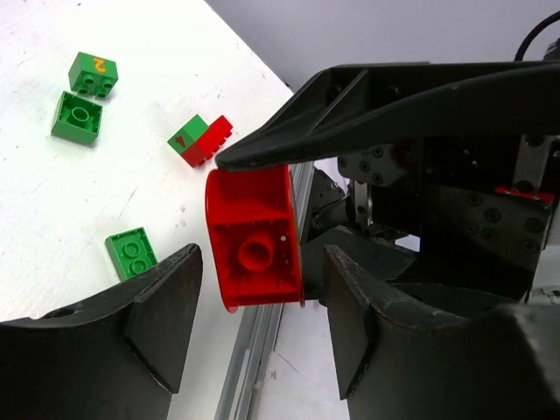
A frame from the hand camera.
Cropping steadily from the right border, which object starts losing pixels first: the small green lego at pixel <76, 122> or the red lego at pixel <249, 207>?
The red lego.
Trimming the picture strip by strip from its top, does the red lego at pixel <249, 207> survive longer than the small green lego at pixel <76, 122>?
Yes.
Which is nearer the right edge of the frame, the red lego at pixel <249, 207> or the small green lego at pixel <76, 122>?
The red lego.
If an ultrasonic sensor beside the lens pinged both, which echo would return first: the small green lego at pixel <76, 122> or the red lego at pixel <249, 207>?
The red lego.
Pulled directly away from the camera, would the small green lego at pixel <76, 122> lead the way ahead of the red lego at pixel <249, 207>?
Yes.
